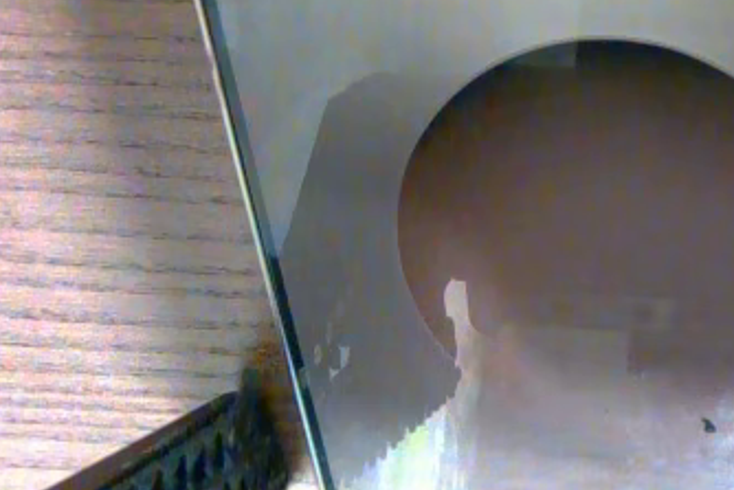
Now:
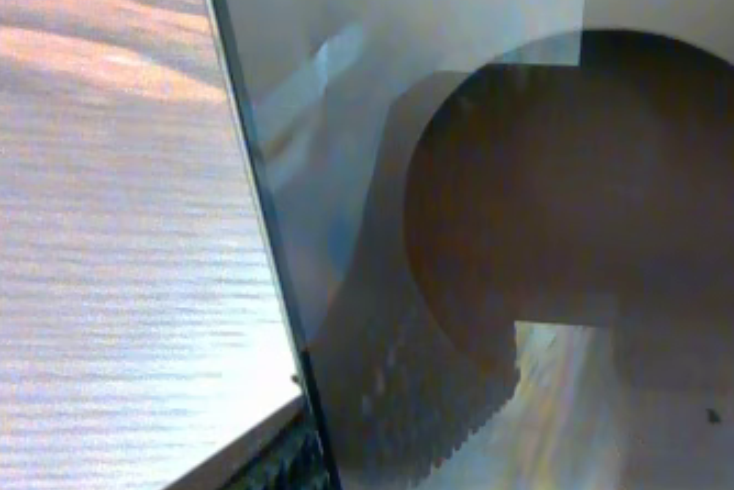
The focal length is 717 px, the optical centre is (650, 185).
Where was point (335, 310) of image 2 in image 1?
moved
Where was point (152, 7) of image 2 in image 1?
out of view
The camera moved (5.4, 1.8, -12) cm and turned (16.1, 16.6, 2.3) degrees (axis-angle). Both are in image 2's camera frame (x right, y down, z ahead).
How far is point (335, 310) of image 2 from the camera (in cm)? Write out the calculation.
In image 1: it moved, so can't triangulate
Estimated depth ≈ 7.5 cm
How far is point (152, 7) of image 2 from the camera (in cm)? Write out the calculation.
In image 1: out of view, so can't triangulate
Estimated depth ≈ 17.6 cm
